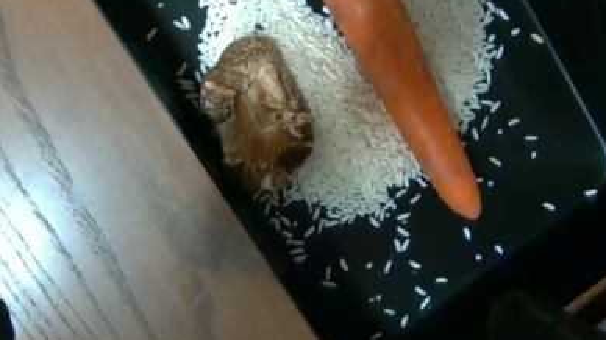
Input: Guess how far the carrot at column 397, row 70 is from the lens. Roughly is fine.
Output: It's about 9 in away.
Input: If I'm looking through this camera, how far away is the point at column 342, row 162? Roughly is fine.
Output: 9 in, roughly.
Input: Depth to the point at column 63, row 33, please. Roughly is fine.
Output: Its depth is about 8 in.
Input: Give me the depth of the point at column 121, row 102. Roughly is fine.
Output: Close to 9 in.
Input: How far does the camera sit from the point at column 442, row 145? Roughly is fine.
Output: The depth is 9 in.
